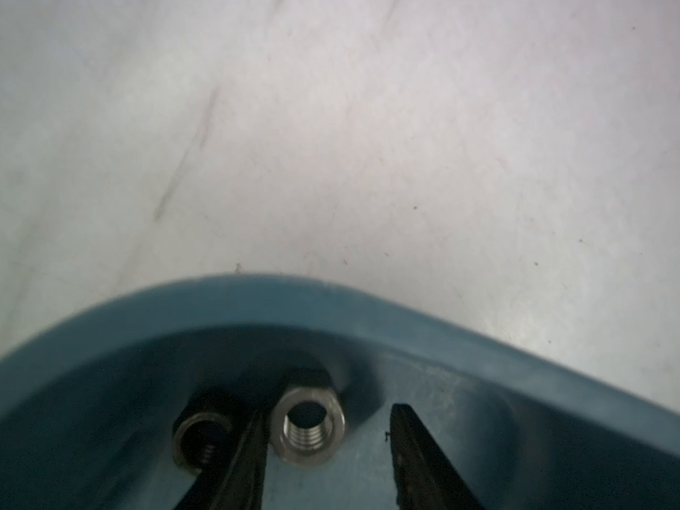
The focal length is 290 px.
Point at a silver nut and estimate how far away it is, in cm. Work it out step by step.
Position in the image: (307, 426)
Edge pixels: (270, 420), (345, 426)
Apparent size = √((345 − 270)² + (426 − 420)²) = 75 px
Physical size ≈ 2.4 cm
Distance from the camera = focal length × physical size ÷ apparent size = 290 × 2.4 ÷ 75 = 9.3 cm
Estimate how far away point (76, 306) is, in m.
0.093
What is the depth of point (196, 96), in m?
0.092
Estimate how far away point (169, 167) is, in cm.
9.3
